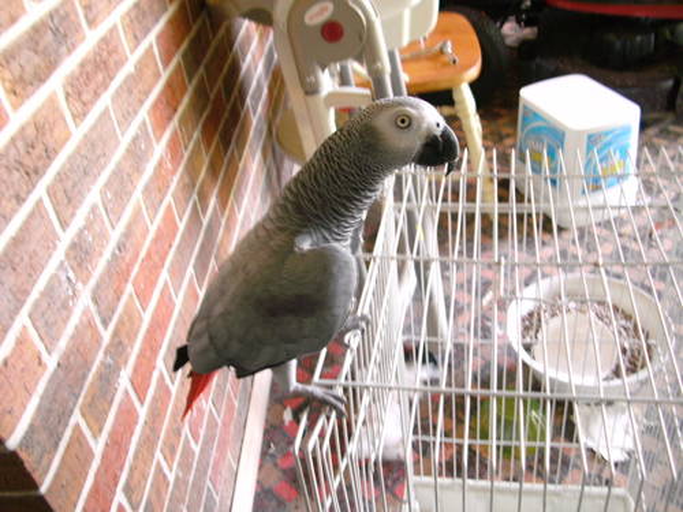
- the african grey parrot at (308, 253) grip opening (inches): 4.0
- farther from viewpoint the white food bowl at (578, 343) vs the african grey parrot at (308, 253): white food bowl
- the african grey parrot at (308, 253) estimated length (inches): 13.7
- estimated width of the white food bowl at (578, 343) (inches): 7.8
